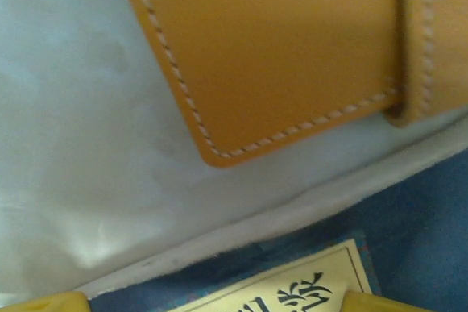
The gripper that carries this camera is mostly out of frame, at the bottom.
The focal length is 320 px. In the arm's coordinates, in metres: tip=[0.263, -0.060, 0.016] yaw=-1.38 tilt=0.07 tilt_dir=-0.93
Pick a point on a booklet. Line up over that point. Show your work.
Booklet: at (416, 236)
Spot straight below the gripper: (211, 300)
Error right in the picture ≈ 0.057 m
Error up in the picture ≈ 0.023 m
Picture right, in the arm's axes = (cos(yaw), sin(yaw)) = (cos(-1.38), sin(-1.38)) = (0.190, -0.982)
Picture up, in the arm's axes = (-sin(yaw), cos(yaw)) = (0.982, 0.190)
Move = error right × picture right + error up × picture up = 0.057 × (0.190, -0.982) + 0.023 × (0.982, 0.190) = (0.033, -0.052) m
Goal = tip + move = (0.263, -0.060) + (0.033, -0.052) = (0.296, -0.112) m
Distance to move = √(0.033² + (-0.052)²) = 0.062 m
Already lined up (within 0.02 m)? 0.062 ≥ 0.02, so no
